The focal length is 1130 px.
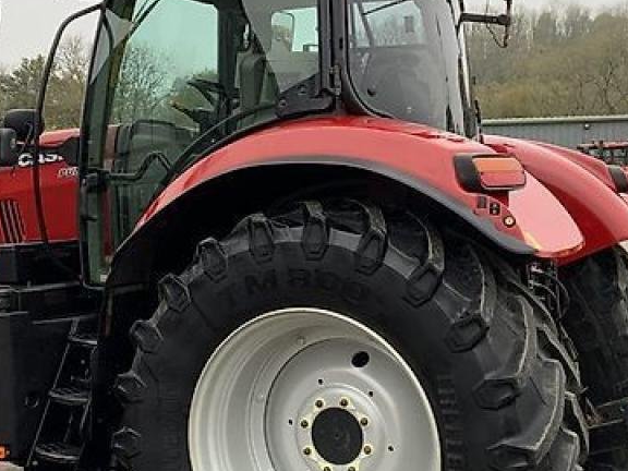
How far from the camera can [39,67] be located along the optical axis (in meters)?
4.86

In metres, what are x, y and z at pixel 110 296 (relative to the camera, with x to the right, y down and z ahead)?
(-0.68, 0.20, 3.77)

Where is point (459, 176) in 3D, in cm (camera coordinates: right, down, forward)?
(40, -17, 315)

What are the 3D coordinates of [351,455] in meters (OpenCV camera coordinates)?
(0.11, 0.67, 3.45)

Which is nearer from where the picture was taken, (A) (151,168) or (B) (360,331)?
(B) (360,331)

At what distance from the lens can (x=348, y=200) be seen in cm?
342

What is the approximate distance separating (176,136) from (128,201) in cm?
31

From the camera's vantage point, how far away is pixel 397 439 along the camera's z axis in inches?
133

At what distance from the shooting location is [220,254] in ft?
11.1

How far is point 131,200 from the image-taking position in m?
4.16

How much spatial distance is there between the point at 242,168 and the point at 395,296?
612 mm

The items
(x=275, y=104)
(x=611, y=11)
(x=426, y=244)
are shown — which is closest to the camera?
(x=426, y=244)

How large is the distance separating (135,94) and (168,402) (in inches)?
49.2

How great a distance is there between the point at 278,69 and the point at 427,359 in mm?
1206

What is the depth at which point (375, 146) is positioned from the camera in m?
3.30

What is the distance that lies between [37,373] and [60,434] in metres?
0.24

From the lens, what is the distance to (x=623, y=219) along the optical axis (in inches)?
158

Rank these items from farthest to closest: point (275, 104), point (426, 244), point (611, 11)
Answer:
point (611, 11) → point (275, 104) → point (426, 244)

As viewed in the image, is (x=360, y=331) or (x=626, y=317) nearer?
(x=360, y=331)

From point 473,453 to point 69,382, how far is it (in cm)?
169

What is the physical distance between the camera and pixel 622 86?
2052 inches

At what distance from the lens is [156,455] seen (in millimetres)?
3480

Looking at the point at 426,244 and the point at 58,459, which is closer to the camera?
the point at 426,244
